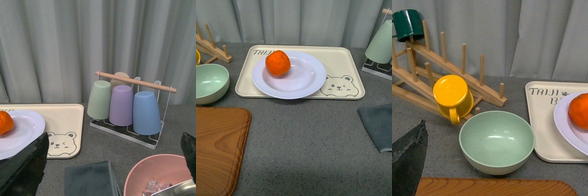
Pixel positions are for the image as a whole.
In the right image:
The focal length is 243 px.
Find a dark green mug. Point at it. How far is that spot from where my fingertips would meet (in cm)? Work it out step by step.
Where the fingertips would meet: pixel (528, 132), depth ≈ 10.2 cm
Dark green mug: pixel (408, 24), depth ≈ 62.1 cm
Ahead = object depth - fingertip depth = 62.1 - 10.2 = 51.9 cm
Right of the fingertips ≈ -25.7 cm
Down from the fingertips ≈ -18.3 cm
Distance = √(ahead² + right² + down²) = √(51.9² + (-25.7)² + (-18.3)²) = 60.7 cm
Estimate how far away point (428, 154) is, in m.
0.465
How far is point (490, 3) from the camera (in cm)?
60.5
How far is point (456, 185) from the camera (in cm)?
40.2
